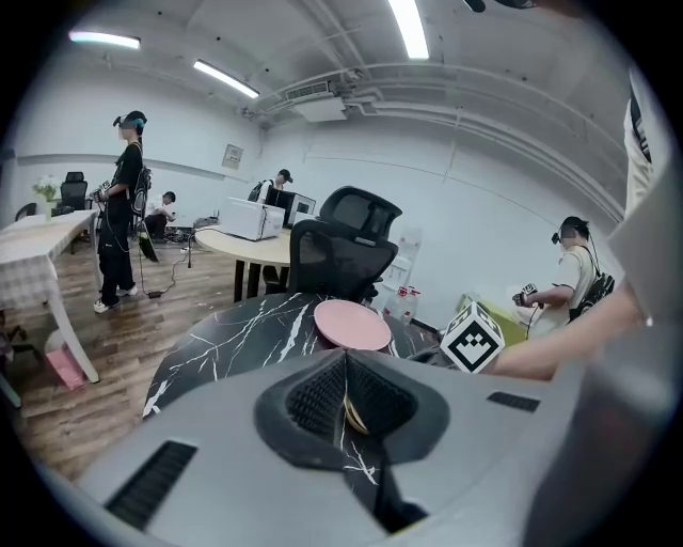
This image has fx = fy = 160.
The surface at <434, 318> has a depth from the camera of 206.8 centimeters.
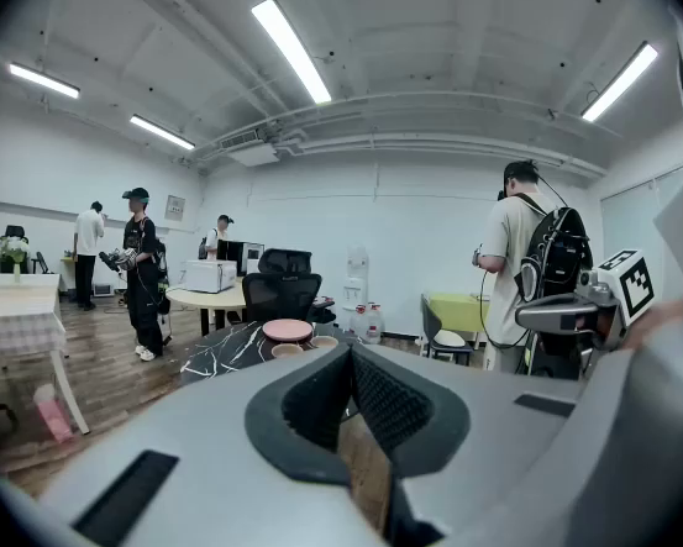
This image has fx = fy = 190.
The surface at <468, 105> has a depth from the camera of 159.8 centimeters.
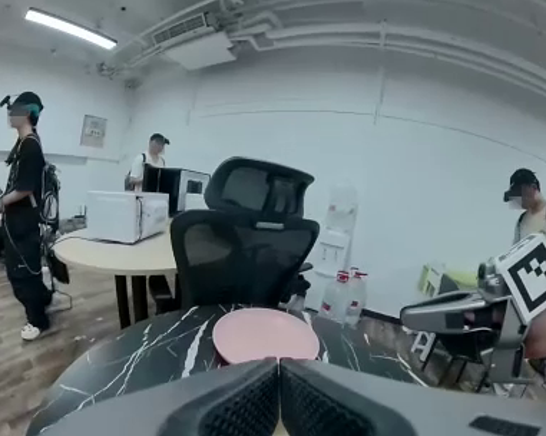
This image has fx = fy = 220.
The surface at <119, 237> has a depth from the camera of 95.8 centimeters.
